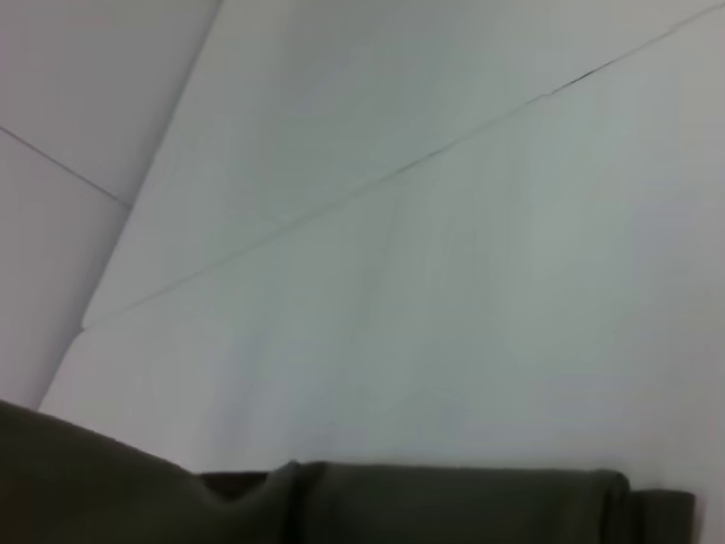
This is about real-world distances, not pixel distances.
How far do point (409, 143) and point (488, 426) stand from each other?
0.253 metres

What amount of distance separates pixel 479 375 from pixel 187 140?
0.755m

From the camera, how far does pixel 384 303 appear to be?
0.485 m

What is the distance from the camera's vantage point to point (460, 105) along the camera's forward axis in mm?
533

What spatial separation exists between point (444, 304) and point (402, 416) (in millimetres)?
65

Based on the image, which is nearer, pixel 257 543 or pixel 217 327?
pixel 257 543

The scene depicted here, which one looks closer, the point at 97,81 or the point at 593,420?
the point at 593,420

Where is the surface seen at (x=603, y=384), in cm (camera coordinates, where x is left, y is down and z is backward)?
(-9.7, 4.5, -32.8)

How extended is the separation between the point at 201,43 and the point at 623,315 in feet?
3.457

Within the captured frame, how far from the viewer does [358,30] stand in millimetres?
752

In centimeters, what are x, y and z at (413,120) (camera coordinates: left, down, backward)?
(-3.6, -10.7, -57.3)

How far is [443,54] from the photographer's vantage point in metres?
0.590

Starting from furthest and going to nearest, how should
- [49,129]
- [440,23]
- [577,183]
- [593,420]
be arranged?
[49,129]
[440,23]
[577,183]
[593,420]

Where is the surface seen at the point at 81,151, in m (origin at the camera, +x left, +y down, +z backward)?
(0.370, -0.159, -1.092)

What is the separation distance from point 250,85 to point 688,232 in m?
0.701

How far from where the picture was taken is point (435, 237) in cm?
47.7

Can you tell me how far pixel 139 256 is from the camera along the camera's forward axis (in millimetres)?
961

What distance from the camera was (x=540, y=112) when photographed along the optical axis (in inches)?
18.11

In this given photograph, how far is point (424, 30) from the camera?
0.636 metres

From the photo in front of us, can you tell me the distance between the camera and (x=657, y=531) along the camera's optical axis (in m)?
0.279

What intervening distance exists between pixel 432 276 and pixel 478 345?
7.1 cm

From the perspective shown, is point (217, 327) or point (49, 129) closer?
point (217, 327)

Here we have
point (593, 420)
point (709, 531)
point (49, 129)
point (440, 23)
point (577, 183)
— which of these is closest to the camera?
point (709, 531)
